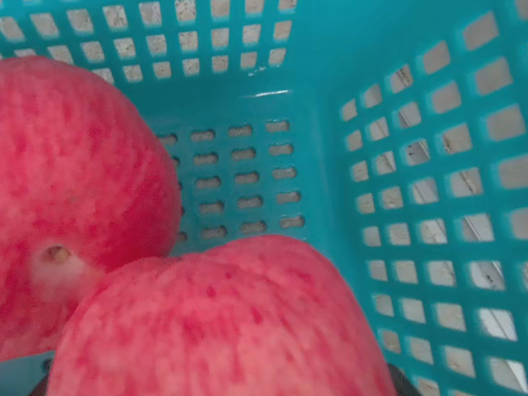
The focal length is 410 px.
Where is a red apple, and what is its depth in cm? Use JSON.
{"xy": [219, 380], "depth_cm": 6.1}
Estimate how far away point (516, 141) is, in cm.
8.6
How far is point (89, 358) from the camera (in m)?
0.067
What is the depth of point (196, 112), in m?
0.165
